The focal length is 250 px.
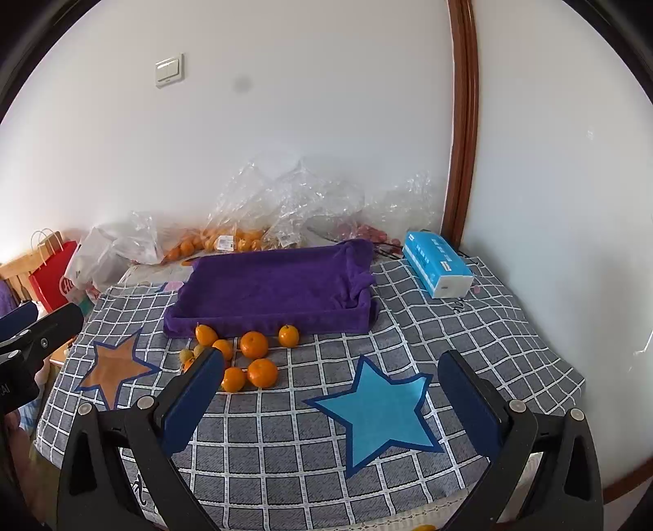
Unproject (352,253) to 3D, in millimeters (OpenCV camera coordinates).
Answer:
(43, -50, 512)

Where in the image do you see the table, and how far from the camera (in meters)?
(530, 351), 0.323 meters

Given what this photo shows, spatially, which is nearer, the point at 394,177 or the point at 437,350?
the point at 437,350

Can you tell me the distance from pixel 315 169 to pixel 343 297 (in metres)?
0.36

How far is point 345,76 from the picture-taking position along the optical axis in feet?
1.56

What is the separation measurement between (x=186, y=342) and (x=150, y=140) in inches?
22.29

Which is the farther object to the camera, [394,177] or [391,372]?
[394,177]

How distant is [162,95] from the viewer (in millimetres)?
417

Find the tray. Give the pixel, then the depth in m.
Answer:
(273,286), 0.472 m

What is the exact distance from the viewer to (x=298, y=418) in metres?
0.26

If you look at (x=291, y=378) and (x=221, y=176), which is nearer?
(x=291, y=378)

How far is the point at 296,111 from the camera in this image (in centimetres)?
51.7

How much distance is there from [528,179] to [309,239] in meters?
0.53

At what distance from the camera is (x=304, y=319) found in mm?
369

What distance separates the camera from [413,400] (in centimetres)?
27.8

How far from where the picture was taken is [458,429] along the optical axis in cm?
23.6

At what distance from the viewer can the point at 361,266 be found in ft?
1.67

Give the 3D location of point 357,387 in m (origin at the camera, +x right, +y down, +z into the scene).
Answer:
(0.033, 0.140, 0.301)

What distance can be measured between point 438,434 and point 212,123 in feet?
2.52
